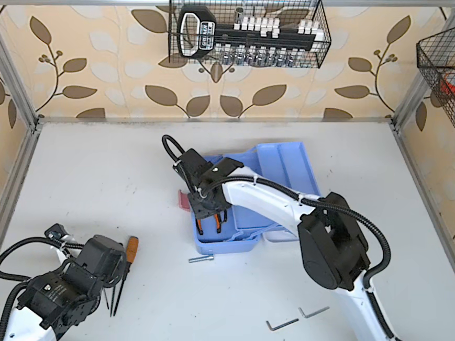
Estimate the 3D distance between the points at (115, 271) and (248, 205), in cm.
25.1
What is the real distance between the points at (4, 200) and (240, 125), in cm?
73.7
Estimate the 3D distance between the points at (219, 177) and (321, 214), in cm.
19.7
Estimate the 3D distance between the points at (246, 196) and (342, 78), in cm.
65.4
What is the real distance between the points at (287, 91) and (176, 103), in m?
0.35
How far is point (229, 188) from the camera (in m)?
0.70
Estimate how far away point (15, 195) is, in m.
1.08
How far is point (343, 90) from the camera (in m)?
1.18
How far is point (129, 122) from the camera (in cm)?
123.5
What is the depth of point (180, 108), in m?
1.24
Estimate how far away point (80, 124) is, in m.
1.23
